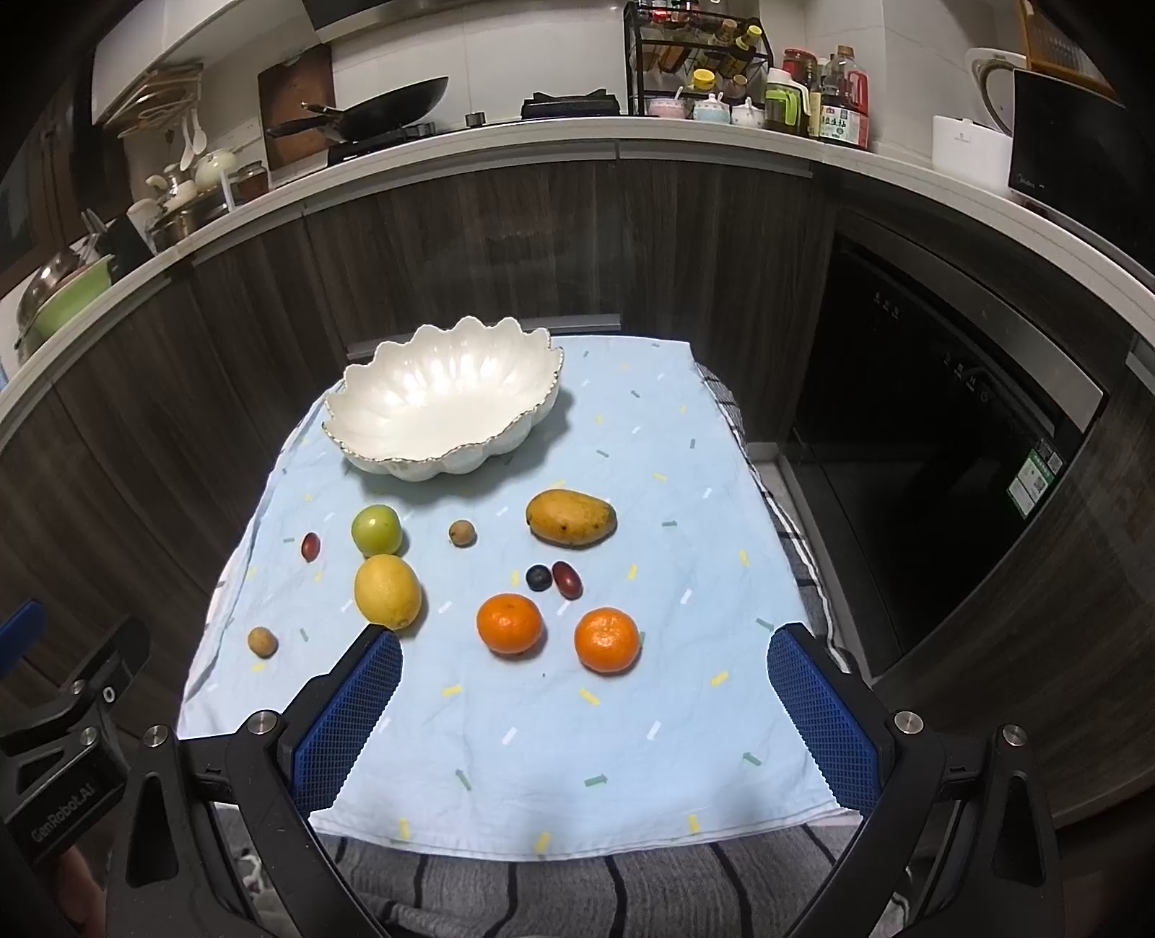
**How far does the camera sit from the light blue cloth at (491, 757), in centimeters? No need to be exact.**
26

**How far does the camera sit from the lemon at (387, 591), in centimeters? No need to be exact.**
30

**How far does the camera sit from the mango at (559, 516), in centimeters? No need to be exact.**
37

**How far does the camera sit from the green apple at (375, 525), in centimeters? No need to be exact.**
36

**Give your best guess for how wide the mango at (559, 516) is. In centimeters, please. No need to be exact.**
5

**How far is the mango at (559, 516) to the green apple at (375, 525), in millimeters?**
162

